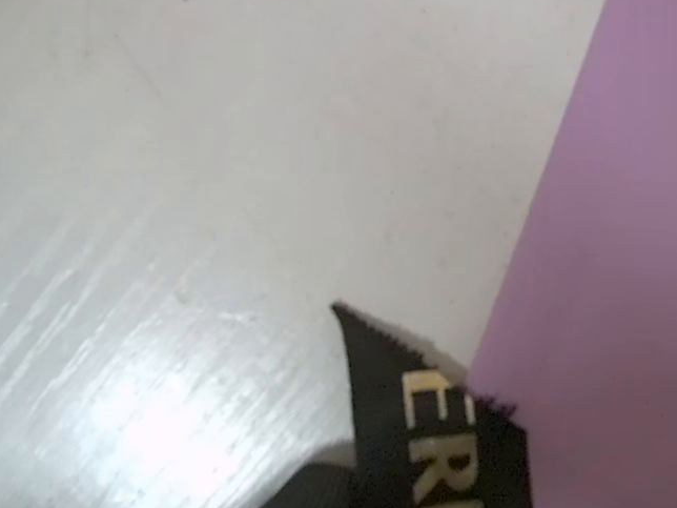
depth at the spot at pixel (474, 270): 10.4 cm.
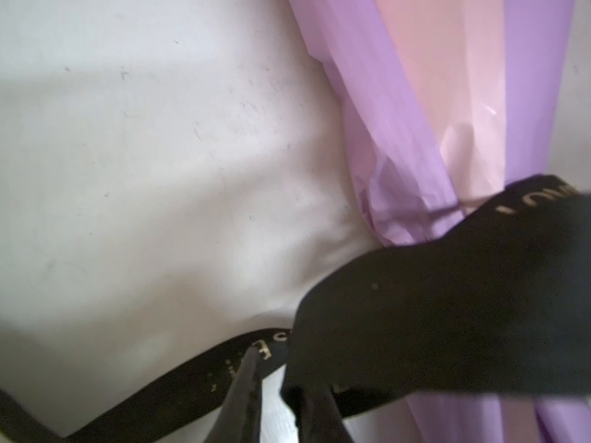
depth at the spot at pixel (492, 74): 9.9 cm.
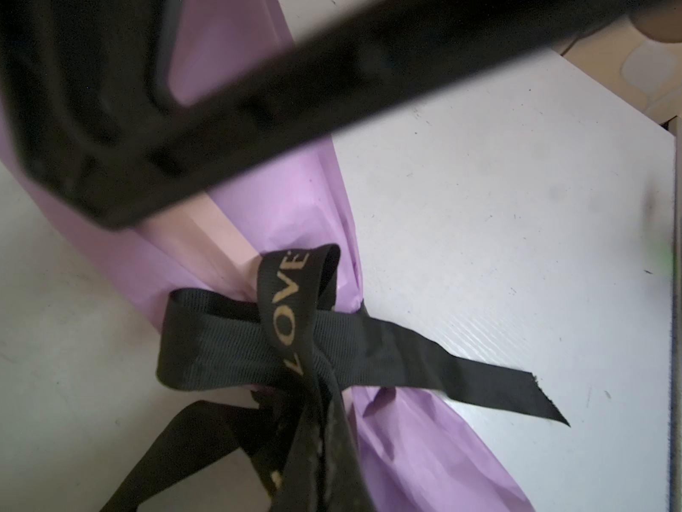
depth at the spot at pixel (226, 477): 13.1 cm.
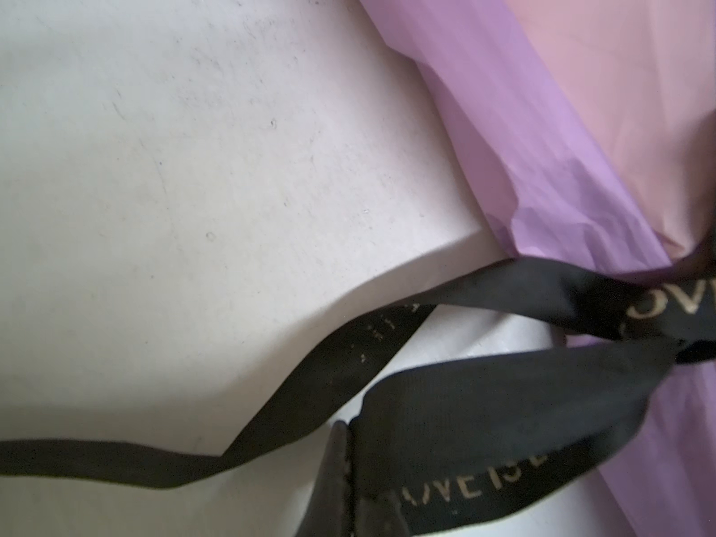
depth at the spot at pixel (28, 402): 9.2 cm.
